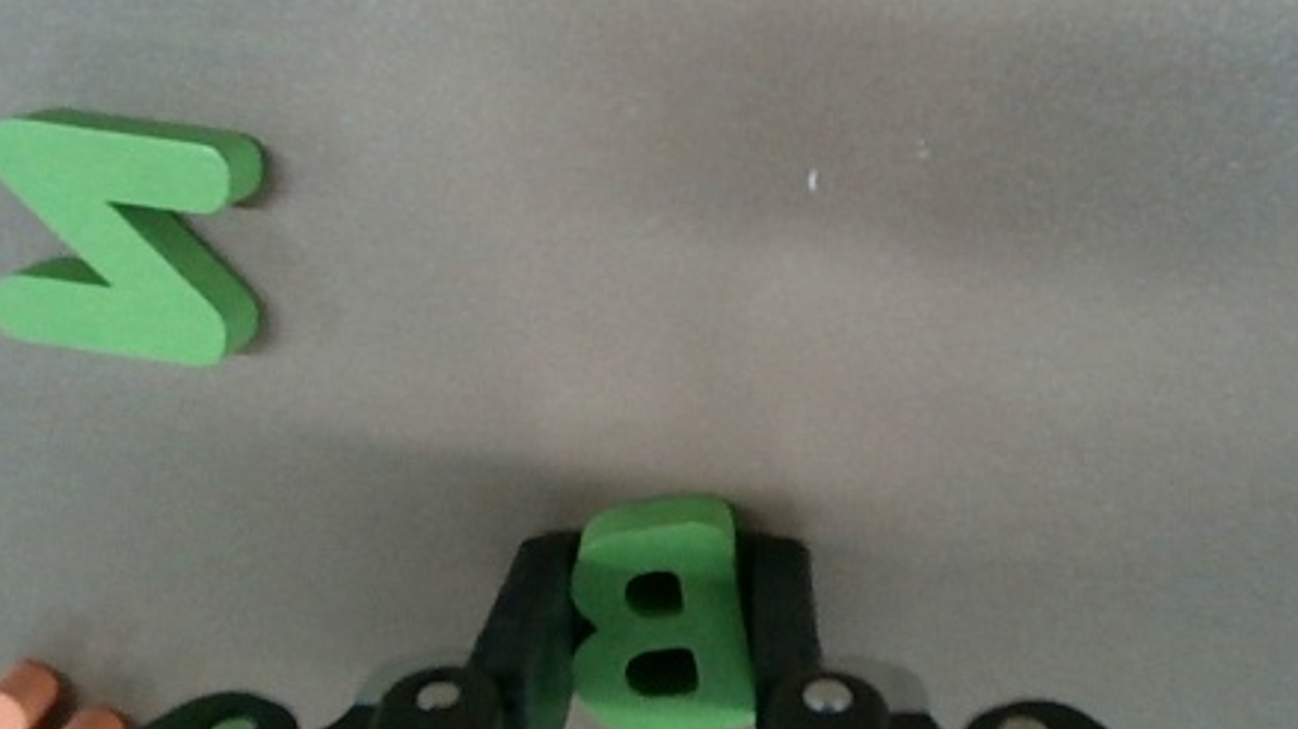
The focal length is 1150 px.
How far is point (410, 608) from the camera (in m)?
0.164
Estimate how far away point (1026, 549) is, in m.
0.156
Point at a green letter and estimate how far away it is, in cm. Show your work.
Pixel: (146, 294)
Opposite edges: (120, 352), (125, 118)
Size in pixels = sqrt((125 - 120)**2 + (352 - 118)**2) = 234 px
Physical size ~ 3.1 cm
Depth = focal length * physical size / size in pixels = 1150 * 3.1 / 234 = 15.2 cm
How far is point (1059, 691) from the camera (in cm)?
16.1
